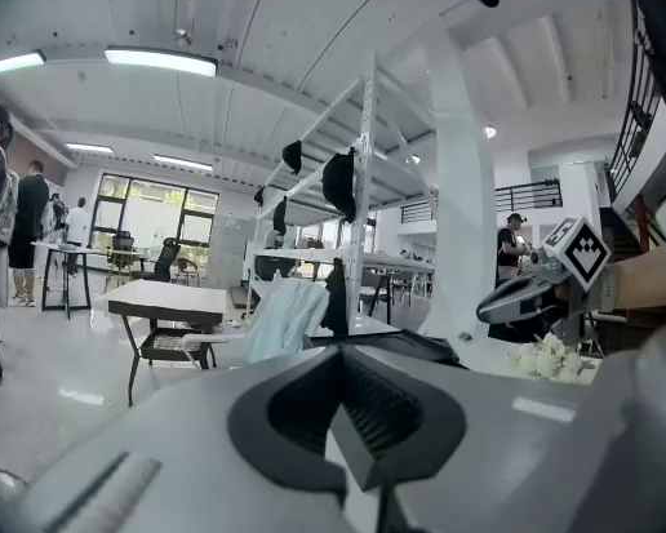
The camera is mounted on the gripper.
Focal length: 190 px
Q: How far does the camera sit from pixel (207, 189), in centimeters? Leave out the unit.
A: 428.4
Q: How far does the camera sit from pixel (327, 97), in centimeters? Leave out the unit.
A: 190.4
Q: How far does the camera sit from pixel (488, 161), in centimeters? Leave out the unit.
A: 72.1
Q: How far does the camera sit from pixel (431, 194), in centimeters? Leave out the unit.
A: 94.0
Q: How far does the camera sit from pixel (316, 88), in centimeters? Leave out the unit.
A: 176.6
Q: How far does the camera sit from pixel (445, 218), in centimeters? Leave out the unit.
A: 79.5
